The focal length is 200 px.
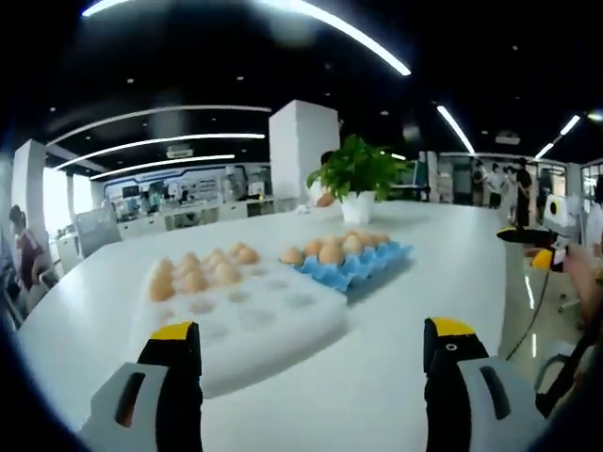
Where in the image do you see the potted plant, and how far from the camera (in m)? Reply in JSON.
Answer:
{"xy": [356, 176], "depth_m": 0.715}

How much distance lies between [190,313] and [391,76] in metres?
3.82

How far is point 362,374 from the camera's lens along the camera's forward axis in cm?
13.8

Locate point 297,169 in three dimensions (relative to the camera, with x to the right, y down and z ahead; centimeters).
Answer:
(-18.5, -106.5, 335.5)

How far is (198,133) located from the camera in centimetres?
396.9

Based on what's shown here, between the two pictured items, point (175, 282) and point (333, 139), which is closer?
point (175, 282)

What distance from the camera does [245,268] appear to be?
306 millimetres

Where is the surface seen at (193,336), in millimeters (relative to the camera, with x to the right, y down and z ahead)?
(-61, 57, 83)

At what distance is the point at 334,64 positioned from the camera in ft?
7.24

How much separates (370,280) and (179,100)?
375.7 cm

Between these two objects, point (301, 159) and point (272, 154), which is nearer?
point (301, 159)

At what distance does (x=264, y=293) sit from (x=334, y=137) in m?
3.98

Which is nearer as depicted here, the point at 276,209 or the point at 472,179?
the point at 276,209

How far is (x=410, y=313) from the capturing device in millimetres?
215

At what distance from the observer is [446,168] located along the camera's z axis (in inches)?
204.38

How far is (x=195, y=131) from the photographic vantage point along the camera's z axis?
379.1 cm

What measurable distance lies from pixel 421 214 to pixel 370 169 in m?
0.47

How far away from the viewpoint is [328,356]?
166mm
